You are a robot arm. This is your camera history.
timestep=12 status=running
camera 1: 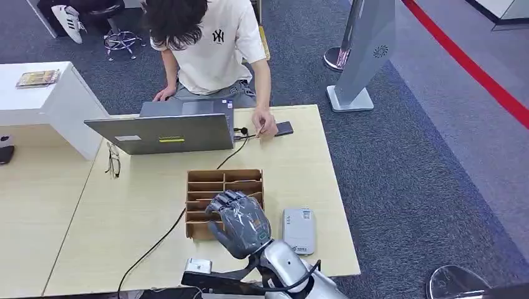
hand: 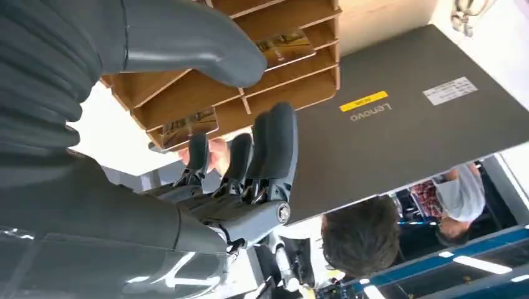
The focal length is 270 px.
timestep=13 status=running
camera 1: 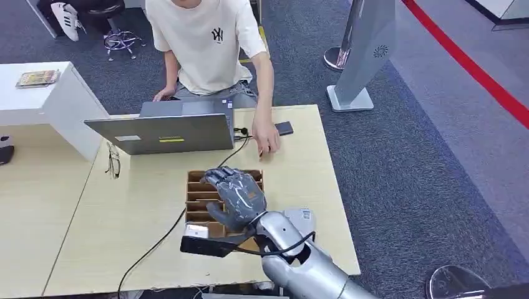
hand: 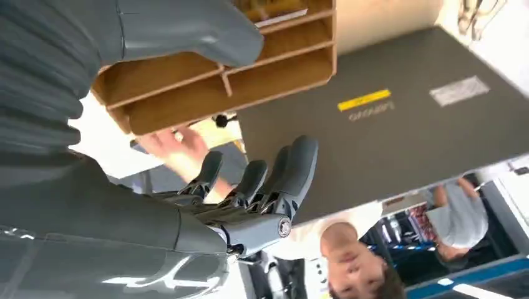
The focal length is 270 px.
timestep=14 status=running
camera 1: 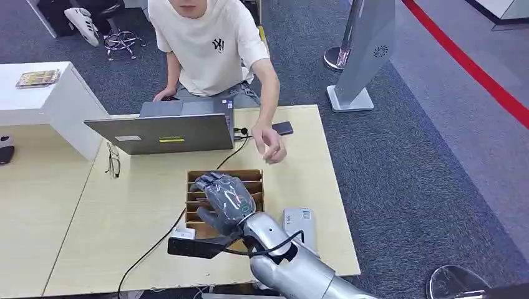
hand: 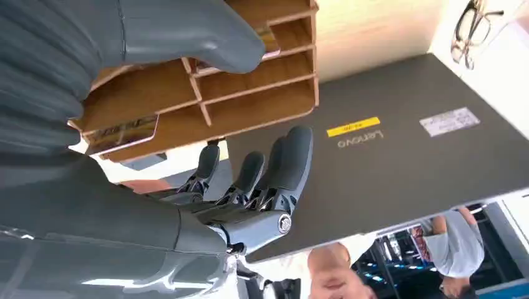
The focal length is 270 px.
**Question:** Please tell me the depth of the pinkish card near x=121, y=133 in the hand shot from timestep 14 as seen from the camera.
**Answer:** The depth is 20.5 centimeters.

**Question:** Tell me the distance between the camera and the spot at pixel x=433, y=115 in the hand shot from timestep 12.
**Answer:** Approximately 37.3 centimeters.

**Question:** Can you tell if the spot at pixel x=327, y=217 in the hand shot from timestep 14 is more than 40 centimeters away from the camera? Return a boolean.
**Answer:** false

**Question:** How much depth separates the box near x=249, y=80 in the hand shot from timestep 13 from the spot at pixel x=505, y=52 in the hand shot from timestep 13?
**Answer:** 21.6 centimeters more distance.

